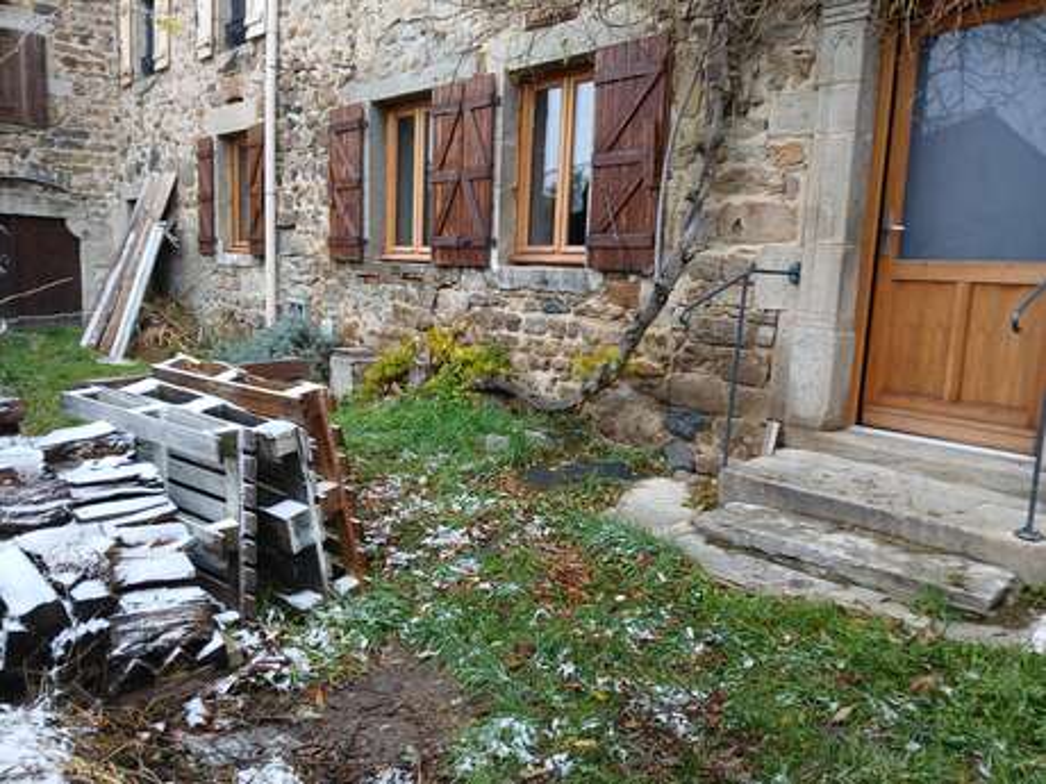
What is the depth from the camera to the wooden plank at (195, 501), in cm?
316.1
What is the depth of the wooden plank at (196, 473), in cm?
316.8
